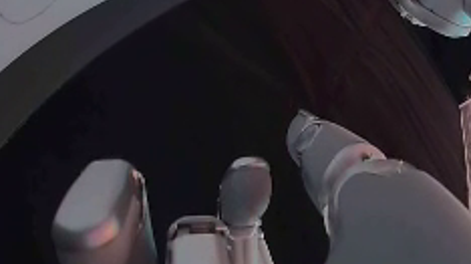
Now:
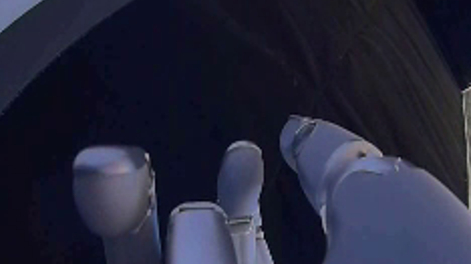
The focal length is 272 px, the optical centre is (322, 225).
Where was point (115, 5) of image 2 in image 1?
[113, 39]
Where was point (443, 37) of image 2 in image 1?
[438, 53]
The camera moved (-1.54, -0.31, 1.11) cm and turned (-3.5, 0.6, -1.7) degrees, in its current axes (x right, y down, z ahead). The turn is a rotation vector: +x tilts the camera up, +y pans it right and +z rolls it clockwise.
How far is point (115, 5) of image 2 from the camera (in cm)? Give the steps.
Same point in image 1: (113, 39)
Lens distortion: too large to triangulate
Depth by eye ≈ 20.0 cm
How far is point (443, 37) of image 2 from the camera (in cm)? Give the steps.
Same point in image 1: (438, 53)
Lens distortion: too large to triangulate
Depth by eye ≈ 243.7 cm
